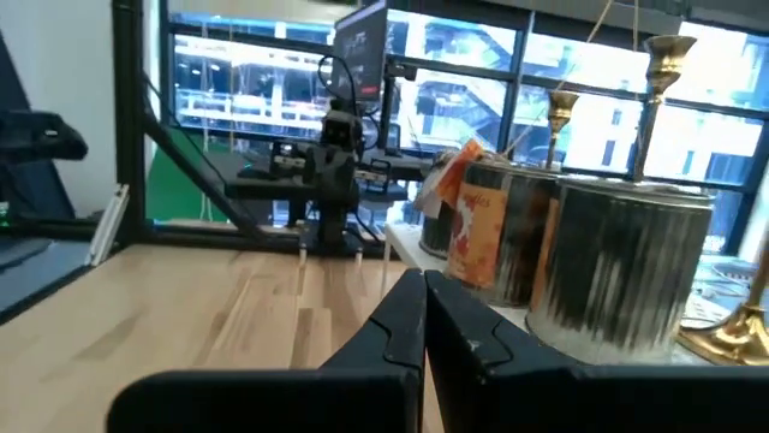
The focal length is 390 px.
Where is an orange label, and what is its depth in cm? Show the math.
Position in the image: (482, 202)
Endpoints: (468, 283), (483, 188)
Size in the image = sqrt((483 - 468)^2 + (283 - 188)^2) = 96 px
Real size ≈ 6.7 cm
Depth = focal length * real size / size in the image = 390 * 6.7 / 96 = 27.2 cm
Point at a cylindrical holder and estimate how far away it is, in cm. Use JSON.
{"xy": [607, 307], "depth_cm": 19.2}
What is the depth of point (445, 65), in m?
3.728
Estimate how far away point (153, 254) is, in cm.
67.0
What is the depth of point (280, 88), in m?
3.412
